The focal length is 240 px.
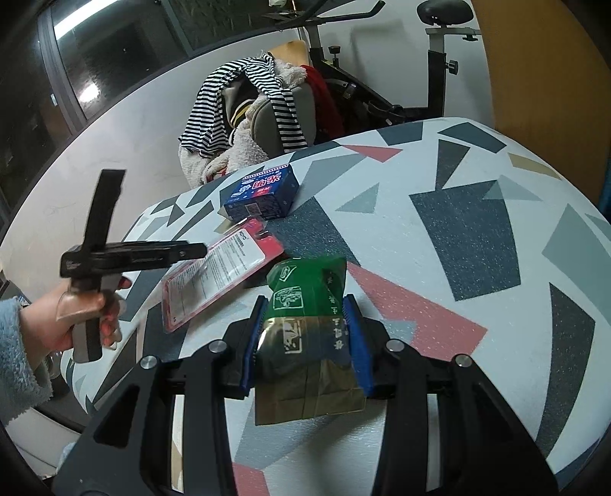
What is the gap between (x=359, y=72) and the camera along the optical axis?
1015mm

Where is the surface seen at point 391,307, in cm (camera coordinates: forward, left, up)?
(16.0, -6.2, -4.6)

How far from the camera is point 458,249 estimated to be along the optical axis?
0.557 feet

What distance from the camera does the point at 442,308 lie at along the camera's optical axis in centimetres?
14.2

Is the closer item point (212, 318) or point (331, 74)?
point (212, 318)

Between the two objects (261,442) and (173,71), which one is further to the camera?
(173,71)

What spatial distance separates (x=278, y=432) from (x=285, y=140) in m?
0.70

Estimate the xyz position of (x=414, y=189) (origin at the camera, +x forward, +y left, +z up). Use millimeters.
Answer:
(247, -125, 64)

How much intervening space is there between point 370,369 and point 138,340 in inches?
11.89

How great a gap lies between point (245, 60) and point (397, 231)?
2.824ft

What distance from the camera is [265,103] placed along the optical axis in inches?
23.26

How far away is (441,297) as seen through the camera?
5.85 inches

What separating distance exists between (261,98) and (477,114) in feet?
2.91

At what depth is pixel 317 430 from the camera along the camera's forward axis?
11.3 cm

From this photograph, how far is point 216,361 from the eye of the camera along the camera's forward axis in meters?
0.07

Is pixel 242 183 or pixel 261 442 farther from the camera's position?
pixel 242 183

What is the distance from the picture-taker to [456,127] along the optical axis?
1.095ft

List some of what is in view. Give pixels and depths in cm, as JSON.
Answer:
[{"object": "green wrapper", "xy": [309, 289], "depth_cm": 11.2}]
